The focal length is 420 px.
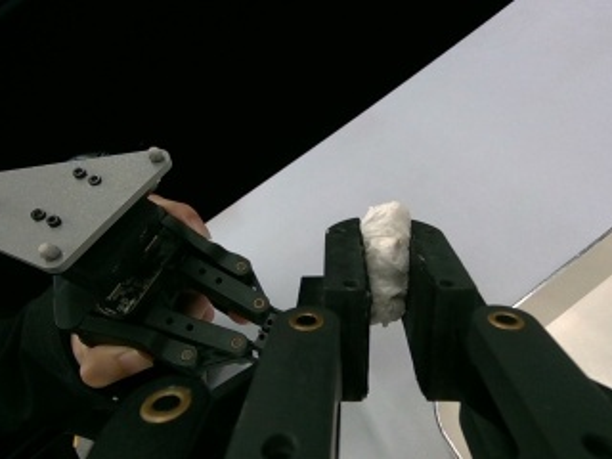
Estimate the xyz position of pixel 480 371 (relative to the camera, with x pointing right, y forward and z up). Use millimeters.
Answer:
(27, 62, -22)

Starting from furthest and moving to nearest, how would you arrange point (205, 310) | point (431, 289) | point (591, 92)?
point (591, 92) > point (205, 310) > point (431, 289)

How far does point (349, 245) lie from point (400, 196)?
0.797 feet

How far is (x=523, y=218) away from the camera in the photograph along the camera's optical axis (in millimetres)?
238

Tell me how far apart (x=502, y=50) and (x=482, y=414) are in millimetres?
428

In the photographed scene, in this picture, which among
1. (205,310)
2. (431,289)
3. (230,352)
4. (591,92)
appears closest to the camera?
(431,289)

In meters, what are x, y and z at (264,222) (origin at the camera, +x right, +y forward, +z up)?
(-0.041, 0.428, 0.007)

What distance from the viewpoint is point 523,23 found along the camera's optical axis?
16.23 inches

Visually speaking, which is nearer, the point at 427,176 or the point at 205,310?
the point at 205,310

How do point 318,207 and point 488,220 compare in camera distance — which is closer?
point 488,220

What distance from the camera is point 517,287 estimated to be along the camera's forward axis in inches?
8.26

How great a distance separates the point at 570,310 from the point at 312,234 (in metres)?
0.216

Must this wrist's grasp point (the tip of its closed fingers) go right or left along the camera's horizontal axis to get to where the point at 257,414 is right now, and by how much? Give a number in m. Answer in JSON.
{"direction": "left", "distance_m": 0.025}

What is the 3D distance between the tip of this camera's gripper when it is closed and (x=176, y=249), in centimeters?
12.6

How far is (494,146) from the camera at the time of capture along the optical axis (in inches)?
11.86

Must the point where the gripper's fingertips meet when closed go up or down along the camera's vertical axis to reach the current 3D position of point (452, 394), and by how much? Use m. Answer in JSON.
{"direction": "down", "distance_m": 0.025}

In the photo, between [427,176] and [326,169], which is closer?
[427,176]

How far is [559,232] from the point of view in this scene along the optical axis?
217mm

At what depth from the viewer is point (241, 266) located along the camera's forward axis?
21.5cm

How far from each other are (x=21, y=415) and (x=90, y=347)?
144 mm

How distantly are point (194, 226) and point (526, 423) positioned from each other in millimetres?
204

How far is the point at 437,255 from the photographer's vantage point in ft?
0.281

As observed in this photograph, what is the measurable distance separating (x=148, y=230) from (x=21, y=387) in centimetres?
18.8

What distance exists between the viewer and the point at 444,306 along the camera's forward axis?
75mm

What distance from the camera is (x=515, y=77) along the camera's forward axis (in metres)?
0.350

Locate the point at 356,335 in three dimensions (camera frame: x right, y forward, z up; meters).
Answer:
(0.010, 0.078, -0.020)

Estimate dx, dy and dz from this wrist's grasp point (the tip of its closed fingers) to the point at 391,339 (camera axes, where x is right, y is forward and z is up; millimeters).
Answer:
(30, 125, -55)
